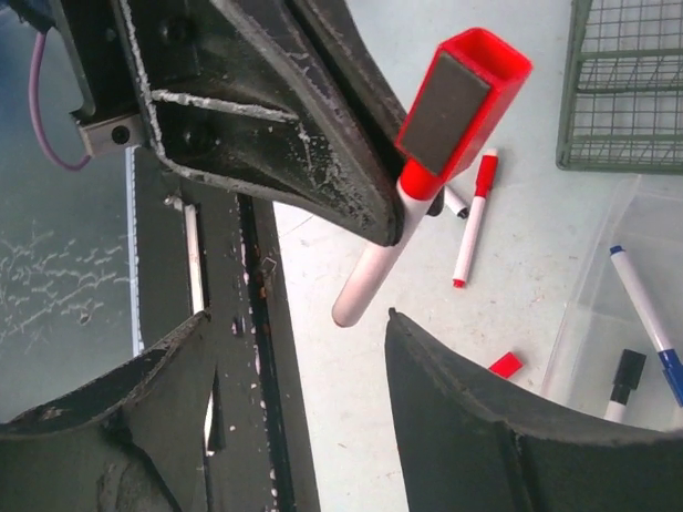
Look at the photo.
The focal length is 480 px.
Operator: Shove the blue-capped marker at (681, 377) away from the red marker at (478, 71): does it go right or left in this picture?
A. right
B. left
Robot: A
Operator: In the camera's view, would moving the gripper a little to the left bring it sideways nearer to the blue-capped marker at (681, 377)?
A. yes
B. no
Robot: B
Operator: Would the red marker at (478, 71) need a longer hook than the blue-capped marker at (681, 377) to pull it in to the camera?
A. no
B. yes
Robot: A
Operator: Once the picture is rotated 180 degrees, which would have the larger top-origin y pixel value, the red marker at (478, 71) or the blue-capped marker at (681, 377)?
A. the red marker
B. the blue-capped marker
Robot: A
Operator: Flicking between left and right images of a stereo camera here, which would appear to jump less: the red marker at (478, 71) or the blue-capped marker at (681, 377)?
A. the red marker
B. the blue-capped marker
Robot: B
